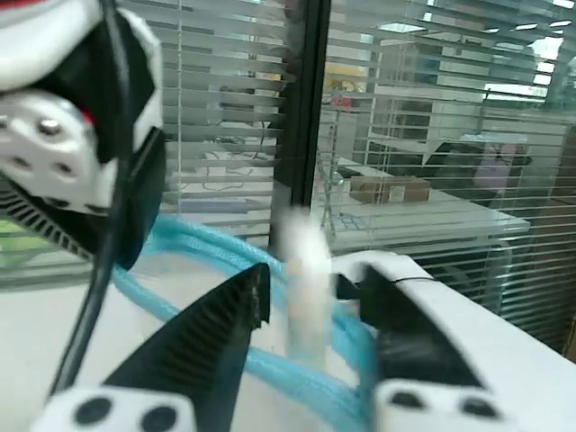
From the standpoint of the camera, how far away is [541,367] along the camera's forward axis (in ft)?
1.257

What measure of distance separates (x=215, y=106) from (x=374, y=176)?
31.6 centimetres

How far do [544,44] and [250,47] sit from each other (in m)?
0.594

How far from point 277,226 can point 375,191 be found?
205mm

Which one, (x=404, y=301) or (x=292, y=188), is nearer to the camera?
(x=404, y=301)

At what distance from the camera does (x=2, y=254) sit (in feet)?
1.692

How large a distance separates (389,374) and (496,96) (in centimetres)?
84.7

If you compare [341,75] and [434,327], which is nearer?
[434,327]

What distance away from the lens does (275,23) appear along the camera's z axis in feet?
1.940

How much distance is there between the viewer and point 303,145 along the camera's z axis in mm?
642

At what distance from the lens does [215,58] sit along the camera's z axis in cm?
58.8

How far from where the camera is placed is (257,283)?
0.401 feet

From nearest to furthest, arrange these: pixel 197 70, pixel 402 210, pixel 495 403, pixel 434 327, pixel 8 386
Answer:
pixel 495 403
pixel 434 327
pixel 8 386
pixel 197 70
pixel 402 210

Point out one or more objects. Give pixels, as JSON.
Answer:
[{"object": "small white stick", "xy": [301, 261]}]

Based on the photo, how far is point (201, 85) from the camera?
1.953 ft

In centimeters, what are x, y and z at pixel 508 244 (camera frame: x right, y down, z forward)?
(50.1, 6.6, 96.4)

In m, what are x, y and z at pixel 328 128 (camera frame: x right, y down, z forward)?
(0.051, -0.148, 0.680)

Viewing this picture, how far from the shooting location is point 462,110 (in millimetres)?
778
